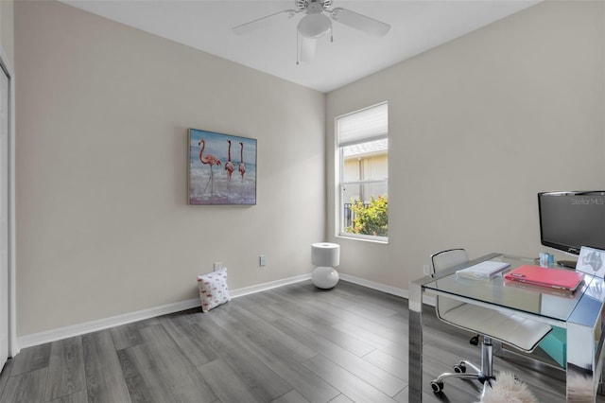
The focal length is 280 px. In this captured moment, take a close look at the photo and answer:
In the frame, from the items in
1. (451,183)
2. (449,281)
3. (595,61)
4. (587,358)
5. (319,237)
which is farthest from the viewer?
(319,237)

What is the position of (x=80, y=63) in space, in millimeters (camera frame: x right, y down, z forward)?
(-1904, -1181, 2443)

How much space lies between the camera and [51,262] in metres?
2.32

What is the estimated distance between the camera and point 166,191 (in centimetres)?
289

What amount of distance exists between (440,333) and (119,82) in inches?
142

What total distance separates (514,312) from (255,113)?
322 centimetres

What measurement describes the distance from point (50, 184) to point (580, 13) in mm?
4368

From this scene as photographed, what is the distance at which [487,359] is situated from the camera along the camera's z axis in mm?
1667

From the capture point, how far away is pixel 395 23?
8.55ft

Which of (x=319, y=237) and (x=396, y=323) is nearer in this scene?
(x=396, y=323)

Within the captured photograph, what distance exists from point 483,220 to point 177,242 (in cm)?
305

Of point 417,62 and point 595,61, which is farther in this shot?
point 417,62

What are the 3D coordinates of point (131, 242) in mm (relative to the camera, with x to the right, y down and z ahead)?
(-1615, 389, 2693)

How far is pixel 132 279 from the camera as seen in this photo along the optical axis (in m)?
2.69

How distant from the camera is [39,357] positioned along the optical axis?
6.82ft

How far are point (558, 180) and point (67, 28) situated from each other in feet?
13.9

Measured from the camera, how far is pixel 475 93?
275cm

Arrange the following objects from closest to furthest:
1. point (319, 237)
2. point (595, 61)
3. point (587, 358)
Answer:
point (587, 358)
point (595, 61)
point (319, 237)

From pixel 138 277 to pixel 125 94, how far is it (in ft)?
5.68

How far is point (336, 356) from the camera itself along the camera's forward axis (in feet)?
6.83

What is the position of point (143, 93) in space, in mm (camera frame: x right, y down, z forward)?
(-1540, -1046, 2750)

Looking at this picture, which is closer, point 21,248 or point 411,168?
point 21,248

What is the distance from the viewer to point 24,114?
2213 mm
